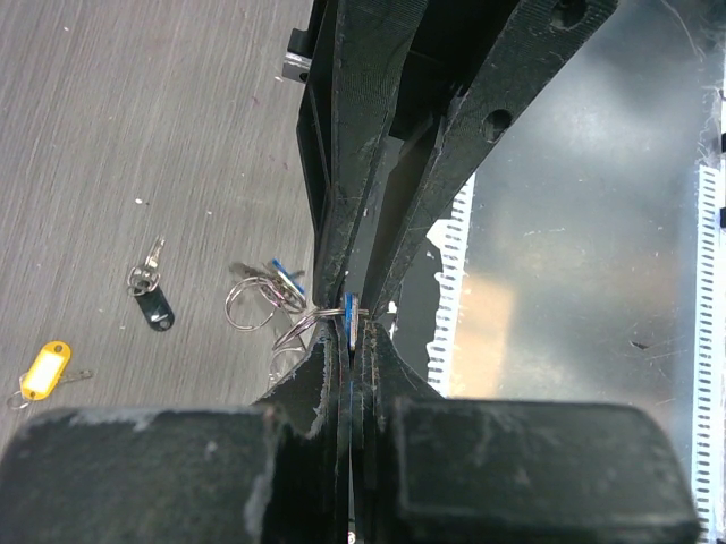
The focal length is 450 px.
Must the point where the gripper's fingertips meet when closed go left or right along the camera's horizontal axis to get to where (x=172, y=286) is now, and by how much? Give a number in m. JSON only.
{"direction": "left", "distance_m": 0.168}

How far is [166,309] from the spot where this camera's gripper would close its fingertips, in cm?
29.7

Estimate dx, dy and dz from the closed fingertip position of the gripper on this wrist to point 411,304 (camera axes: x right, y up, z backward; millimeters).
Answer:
(52, -12, -309)

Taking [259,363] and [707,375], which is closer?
[259,363]

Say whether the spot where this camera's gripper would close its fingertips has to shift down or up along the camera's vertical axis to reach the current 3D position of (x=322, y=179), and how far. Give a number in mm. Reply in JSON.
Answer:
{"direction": "up", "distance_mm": 54}

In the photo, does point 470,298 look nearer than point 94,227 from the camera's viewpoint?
No

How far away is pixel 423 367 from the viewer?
45.3 cm

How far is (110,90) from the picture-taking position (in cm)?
40.6

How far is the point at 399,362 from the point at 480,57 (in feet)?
0.268

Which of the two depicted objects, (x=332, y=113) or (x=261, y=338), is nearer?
(x=332, y=113)

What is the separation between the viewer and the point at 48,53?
395 millimetres

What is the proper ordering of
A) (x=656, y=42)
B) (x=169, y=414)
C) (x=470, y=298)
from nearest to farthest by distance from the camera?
1. (x=169, y=414)
2. (x=470, y=298)
3. (x=656, y=42)

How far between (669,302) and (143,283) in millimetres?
605

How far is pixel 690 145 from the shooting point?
0.605 m

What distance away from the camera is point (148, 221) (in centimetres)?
40.0

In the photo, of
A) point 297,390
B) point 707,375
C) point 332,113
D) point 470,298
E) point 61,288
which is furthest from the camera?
point 707,375

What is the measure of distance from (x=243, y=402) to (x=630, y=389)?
44.1 centimetres

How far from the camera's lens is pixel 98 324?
1.239 feet

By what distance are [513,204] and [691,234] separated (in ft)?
0.899

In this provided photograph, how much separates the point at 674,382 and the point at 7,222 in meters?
0.724

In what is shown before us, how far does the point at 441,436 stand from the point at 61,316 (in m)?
0.427

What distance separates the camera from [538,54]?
11.2 cm

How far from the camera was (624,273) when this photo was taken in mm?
543

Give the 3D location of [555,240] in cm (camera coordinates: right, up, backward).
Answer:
(22.4, 3.9, -52.0)

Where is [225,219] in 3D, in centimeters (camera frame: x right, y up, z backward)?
(-13.1, 5.2, -42.0)

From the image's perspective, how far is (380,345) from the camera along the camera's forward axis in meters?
0.113

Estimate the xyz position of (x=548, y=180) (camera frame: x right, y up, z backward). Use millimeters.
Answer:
(220, 112, -529)
